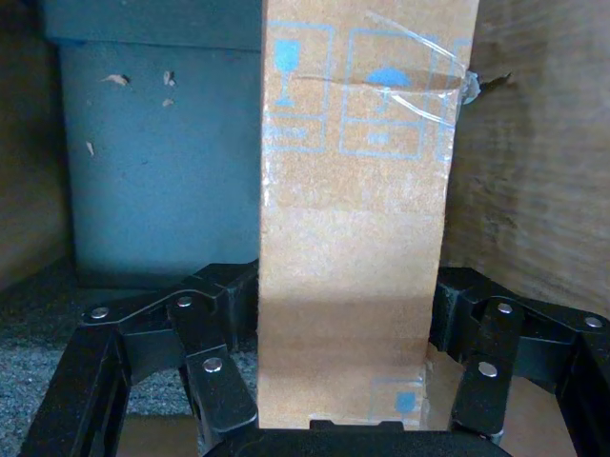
**between point (123,64) and point (482,301) which is further from camera**
point (123,64)

**Estimate the distance between the camera and the box at (353,189). Report lengths in inches. Leave out the unit.**
4.6

**distance camera point (213,64)
Report lengths in inches. Leave out the unit.**
11.2

**Which of point (206,176) and point (283,206) is at the greater distance from the camera?**
point (206,176)

**Checking: how far is point (417,117) from my camera right now, in inches? Leave out the unit.**
4.5

**From the camera, how far is point (380,106), in inches? Leave out the unit.**
4.4

